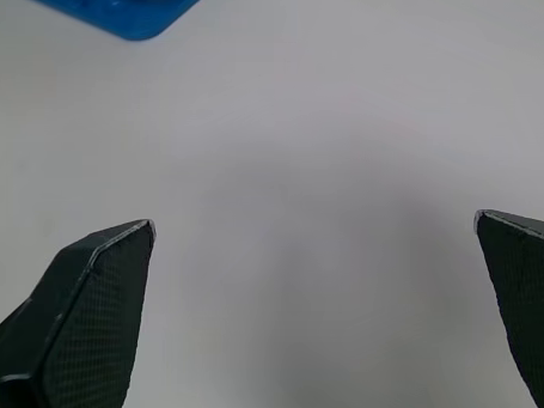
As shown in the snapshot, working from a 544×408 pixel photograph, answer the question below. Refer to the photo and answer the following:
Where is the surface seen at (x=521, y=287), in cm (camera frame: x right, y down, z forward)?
(4.4, 1.5, 8.3)

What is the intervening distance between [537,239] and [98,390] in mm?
74

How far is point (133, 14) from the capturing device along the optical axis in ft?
0.88

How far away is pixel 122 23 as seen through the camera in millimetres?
266

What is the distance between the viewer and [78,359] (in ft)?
0.21

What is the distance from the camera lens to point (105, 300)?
0.07 metres

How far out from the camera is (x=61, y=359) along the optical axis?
6.1cm

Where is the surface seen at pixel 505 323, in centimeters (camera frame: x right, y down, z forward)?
(4.4, 2.2, 9.0)

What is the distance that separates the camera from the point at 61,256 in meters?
0.07

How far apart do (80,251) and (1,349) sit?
0.02 metres

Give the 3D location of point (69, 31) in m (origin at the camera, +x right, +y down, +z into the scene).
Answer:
(-0.117, -0.100, 0.277)

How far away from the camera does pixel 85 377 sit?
0.218 ft

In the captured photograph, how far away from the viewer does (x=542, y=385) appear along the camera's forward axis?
0.254ft

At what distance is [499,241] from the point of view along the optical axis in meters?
0.09
